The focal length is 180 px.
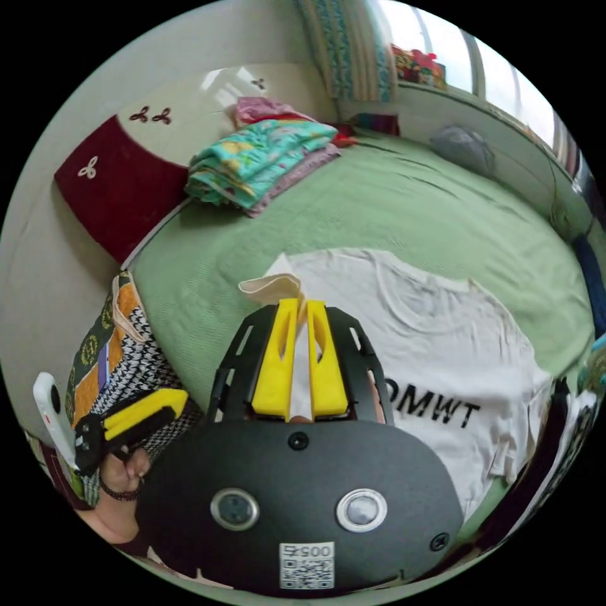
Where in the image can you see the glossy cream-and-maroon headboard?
(120, 184)

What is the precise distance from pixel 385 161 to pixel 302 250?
0.643m

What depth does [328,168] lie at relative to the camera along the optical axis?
548 mm

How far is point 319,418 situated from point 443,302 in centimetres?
31.2

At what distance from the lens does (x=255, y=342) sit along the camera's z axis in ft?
0.277

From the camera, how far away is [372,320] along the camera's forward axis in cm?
25.9

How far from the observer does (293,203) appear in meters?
0.451

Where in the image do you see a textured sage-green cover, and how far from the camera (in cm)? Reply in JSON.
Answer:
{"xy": [404, 207], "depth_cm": 38.5}

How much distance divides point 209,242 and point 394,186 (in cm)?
57.9

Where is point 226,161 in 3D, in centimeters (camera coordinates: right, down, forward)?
(-20.7, -38.2, 34.7)

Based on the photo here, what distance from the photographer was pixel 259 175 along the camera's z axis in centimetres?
39.7

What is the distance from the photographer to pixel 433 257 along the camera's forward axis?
0.301m

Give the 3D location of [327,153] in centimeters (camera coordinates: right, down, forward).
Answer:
(9.1, -59.7, 53.9)

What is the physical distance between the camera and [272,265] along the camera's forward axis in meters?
0.339

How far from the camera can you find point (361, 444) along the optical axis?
4.2 centimetres

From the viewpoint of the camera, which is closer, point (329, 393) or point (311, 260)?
point (329, 393)

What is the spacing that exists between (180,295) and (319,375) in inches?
16.12

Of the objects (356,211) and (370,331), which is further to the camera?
(356,211)

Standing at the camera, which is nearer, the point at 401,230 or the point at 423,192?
the point at 401,230
